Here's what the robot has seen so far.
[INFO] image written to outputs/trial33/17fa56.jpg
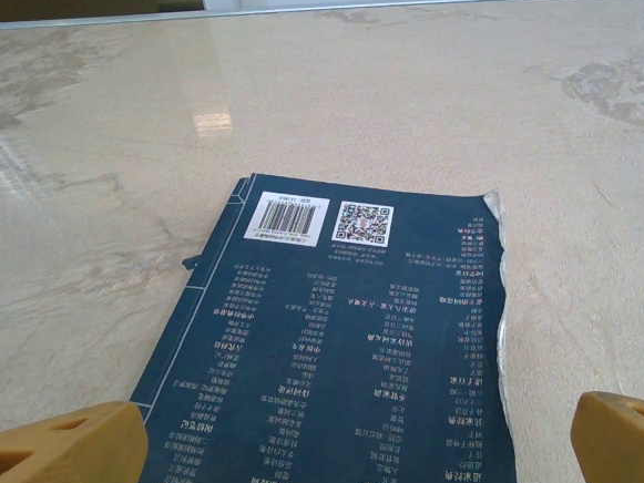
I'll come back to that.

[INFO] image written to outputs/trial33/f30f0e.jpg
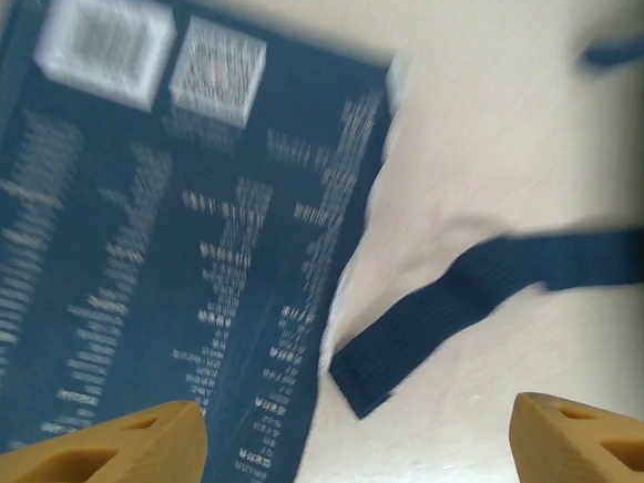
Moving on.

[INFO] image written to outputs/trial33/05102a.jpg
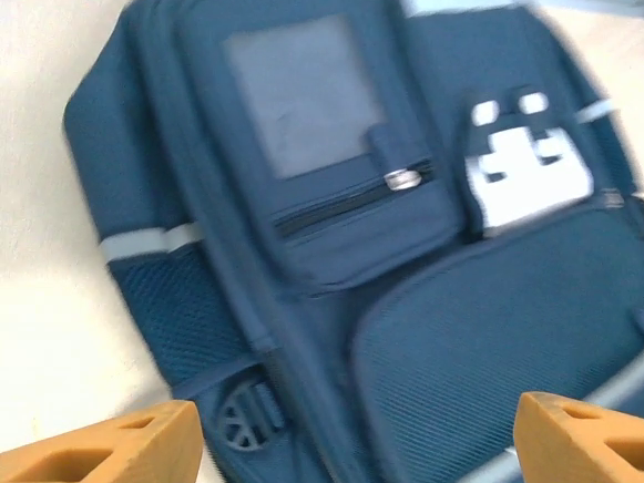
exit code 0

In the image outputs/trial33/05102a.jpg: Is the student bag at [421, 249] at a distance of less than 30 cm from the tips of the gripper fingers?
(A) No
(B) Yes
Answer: B
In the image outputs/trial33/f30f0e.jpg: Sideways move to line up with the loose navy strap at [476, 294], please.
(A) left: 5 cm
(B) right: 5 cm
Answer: B
